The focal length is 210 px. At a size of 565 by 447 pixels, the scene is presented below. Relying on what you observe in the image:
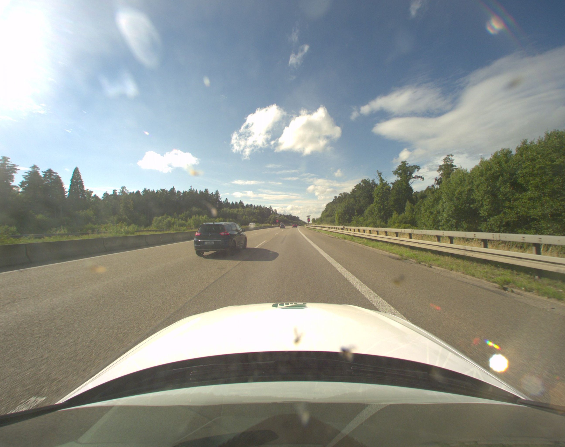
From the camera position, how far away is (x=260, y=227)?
69352 millimetres

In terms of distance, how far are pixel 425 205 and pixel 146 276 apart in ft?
115

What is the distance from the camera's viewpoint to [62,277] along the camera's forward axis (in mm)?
6235

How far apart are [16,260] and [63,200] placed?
328ft

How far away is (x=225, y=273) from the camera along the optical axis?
21.5ft

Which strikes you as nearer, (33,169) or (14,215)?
(14,215)

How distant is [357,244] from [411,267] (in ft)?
26.9

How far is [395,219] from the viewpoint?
66217 mm

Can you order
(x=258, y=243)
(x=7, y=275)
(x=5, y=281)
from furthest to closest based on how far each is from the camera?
1. (x=258, y=243)
2. (x=7, y=275)
3. (x=5, y=281)

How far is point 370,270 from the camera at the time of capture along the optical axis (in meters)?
6.76

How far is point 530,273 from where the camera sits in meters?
5.26

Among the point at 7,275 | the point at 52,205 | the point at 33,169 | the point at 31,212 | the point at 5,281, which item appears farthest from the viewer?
the point at 52,205

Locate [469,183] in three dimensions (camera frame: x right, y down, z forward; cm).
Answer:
(2107, -441, 2439)

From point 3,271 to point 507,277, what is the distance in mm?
15294

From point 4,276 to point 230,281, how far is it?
729cm

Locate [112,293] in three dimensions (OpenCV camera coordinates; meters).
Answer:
(-3.85, 1.55, 4.68)

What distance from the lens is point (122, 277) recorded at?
6343 millimetres

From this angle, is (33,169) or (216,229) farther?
(33,169)

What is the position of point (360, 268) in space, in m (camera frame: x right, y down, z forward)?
(2.50, 1.54, 7.12)

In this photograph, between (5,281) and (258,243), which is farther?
(258,243)

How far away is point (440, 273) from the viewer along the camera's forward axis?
650 cm

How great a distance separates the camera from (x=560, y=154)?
1770 cm

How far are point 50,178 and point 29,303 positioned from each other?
10532 centimetres
